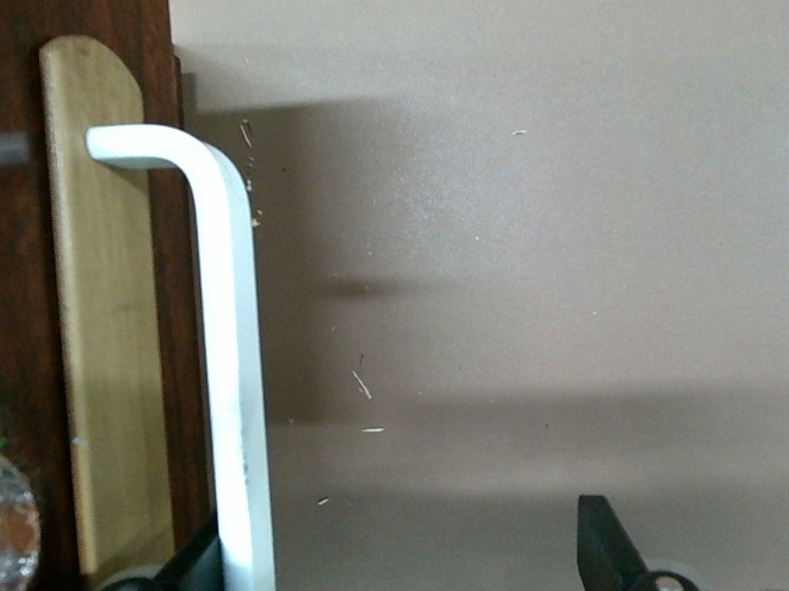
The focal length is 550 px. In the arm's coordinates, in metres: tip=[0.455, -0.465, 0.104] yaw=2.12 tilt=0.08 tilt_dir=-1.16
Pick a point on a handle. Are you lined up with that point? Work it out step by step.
Handle: at (231, 355)
Spot straight below the gripper: (450, 408)
Gap right in the image ≈ -0.034 m
Gap up in the image ≈ 0.055 m
Image right, in the arm's axes = (cos(yaw), sin(yaw)) = (cos(2.12), sin(2.12)) = (-0.522, 0.853)
Image up, in the arm's axes = (-sin(yaw), cos(yaw)) = (-0.853, -0.522)
Move = gap right * image right + gap up * image up = -0.034 * (-0.522, 0.853) + 0.055 * (-0.853, -0.522) = (-0.029, -0.058) m
New position = tip + move = (0.455, -0.465) + (-0.029, -0.058) = (0.426, -0.523) m
Distance to move = sqrt((-0.029)^2 + (-0.058)^2) = 0.065 m
Lined up (within 0.02 m)? 0.065 >= 0.02, so no
